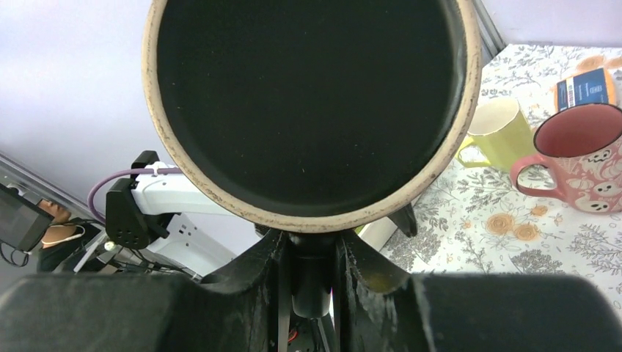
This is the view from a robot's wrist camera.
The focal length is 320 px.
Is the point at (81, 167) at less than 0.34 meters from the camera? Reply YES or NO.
NO
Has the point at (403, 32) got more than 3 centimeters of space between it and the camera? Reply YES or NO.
YES
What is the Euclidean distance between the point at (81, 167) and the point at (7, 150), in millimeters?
~142 millimeters
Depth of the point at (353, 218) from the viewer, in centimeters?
~9.1 centimeters
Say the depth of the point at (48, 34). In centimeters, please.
~62.9 centimeters
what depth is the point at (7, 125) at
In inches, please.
~26.7 inches
